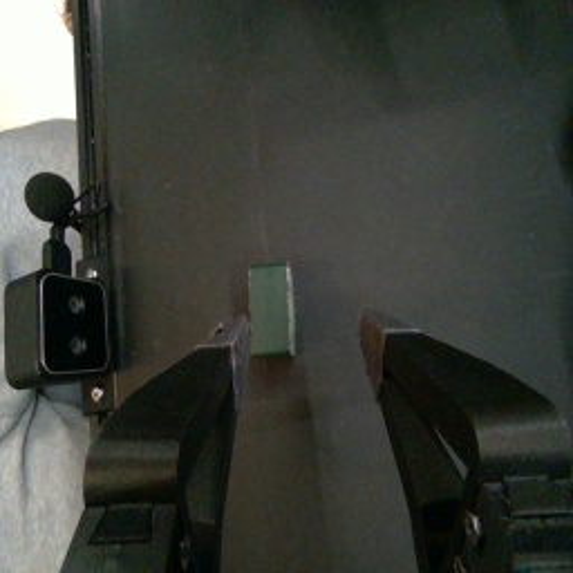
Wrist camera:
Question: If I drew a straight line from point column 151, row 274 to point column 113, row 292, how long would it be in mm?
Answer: 31 millimetres

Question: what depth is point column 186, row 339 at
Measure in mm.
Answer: 245 millimetres

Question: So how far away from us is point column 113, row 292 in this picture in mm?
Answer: 257 millimetres

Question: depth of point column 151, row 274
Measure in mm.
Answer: 255 millimetres

